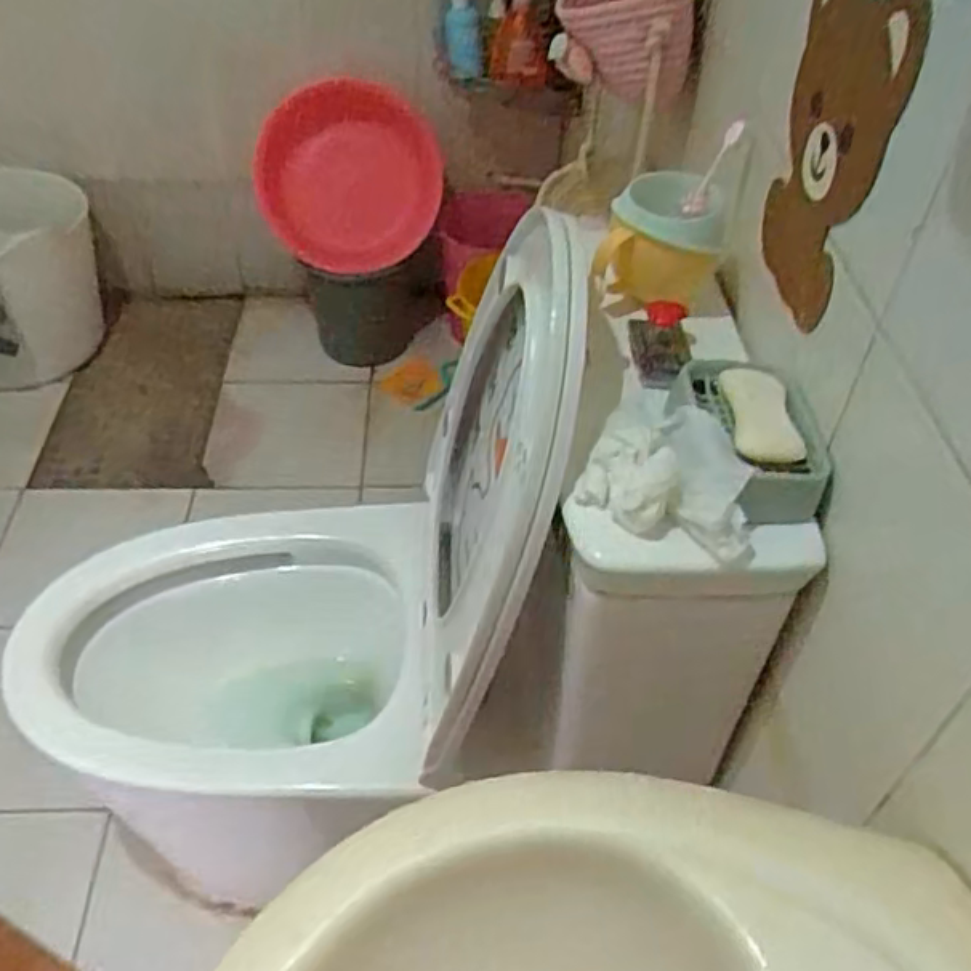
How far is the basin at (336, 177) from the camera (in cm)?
177.4
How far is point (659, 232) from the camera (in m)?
0.699
